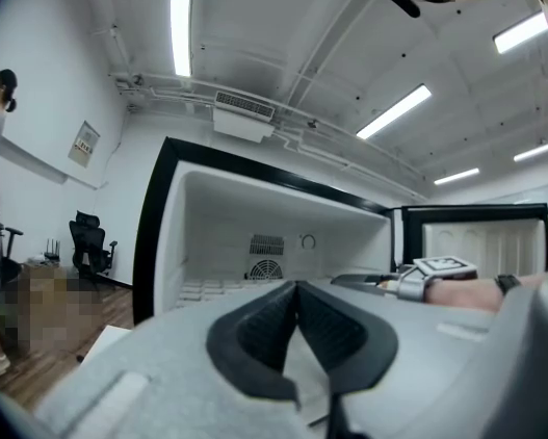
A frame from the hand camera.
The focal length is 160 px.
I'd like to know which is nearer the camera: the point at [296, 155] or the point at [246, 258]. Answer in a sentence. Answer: It's the point at [246, 258].
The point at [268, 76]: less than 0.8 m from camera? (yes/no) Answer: no
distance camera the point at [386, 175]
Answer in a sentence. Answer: I'd say 3.46 m.
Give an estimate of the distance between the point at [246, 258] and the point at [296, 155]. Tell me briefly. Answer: Straight line: 3.06 m.
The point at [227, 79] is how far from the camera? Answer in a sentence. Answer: The point at [227, 79] sits about 1.92 m away.
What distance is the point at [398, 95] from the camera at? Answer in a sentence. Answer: It's about 1.69 m away.
